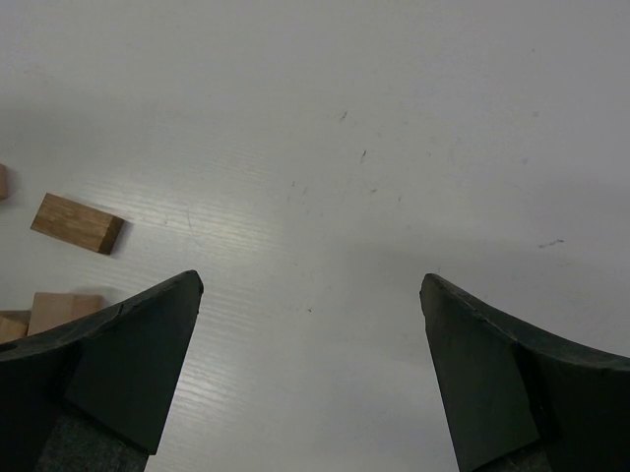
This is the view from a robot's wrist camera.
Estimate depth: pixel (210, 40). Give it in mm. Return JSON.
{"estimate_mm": 321}
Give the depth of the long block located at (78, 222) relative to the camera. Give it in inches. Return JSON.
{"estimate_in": 11.1}
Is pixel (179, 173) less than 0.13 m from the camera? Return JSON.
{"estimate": false}
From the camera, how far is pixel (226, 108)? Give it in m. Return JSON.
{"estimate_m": 0.309}
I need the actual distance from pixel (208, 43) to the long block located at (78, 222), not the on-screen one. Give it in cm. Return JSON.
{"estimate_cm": 17.7}
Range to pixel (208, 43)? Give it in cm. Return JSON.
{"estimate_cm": 32.1}
